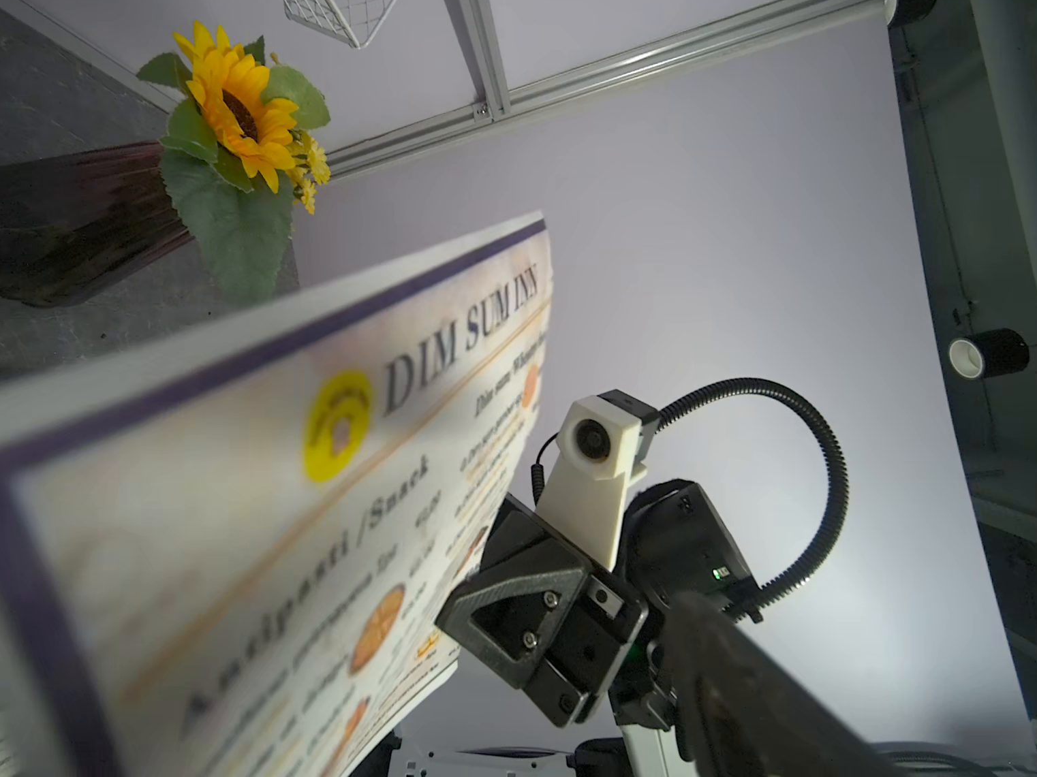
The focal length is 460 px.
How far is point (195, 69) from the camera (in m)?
0.240
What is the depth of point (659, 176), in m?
0.738
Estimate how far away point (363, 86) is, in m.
0.653
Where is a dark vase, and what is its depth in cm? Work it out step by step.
Pixel: (53, 225)
Edge pixels: (56, 157), (81, 301)
Span in the image = √((81 - 56)² + (301 - 157)²) = 146 px
Real span ≈ 10.4 cm
Distance from the camera = focal length · real span / span in the image = 460 · 10.4 / 146 = 32.8 cm
